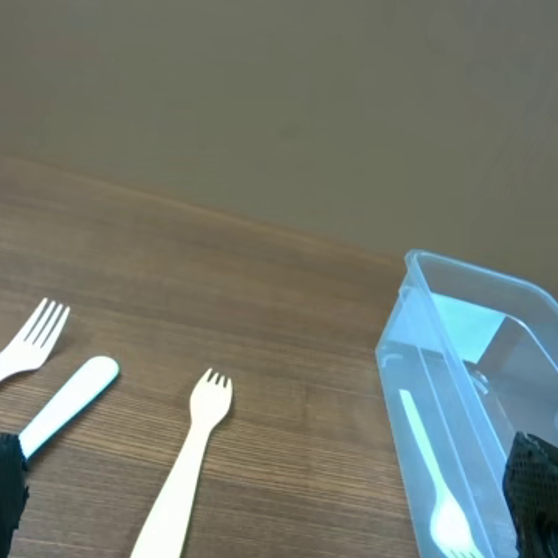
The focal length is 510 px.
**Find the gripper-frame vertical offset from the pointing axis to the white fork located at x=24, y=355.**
Down 0.117 m.

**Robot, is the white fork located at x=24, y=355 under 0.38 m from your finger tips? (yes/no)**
Yes.

